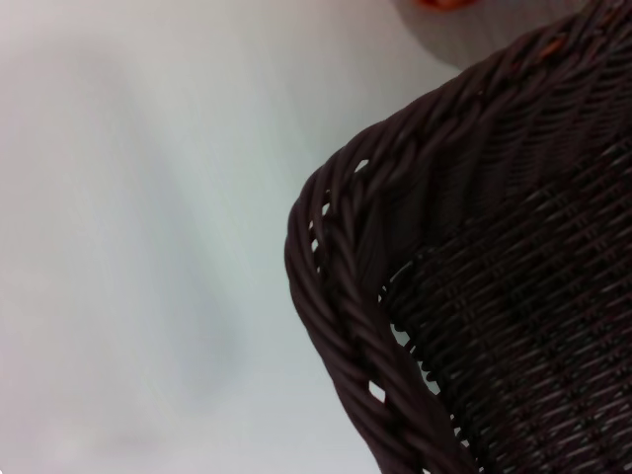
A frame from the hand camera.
Operator: Measure the straight-line distance from the brown basket near column 475, row 296 to pixel column 595, row 241.
Robot: about 2.2 inches
Operator: I want to know how far pixel column 617, row 401 is from the camera.
Robot: about 9.5 inches
Operator: How far off is the brown basket near column 475, row 296 from whoever took this picture?
Robot: about 9.8 inches
Operator: Based on this photo, what's the distance between pixel column 577, row 333 and pixel column 488, row 365?
Robot: about 1.5 inches
Operator: Based on this photo, what's the distance between pixel column 393, row 68 and pixel column 617, row 401?
Robot: about 6.6 inches
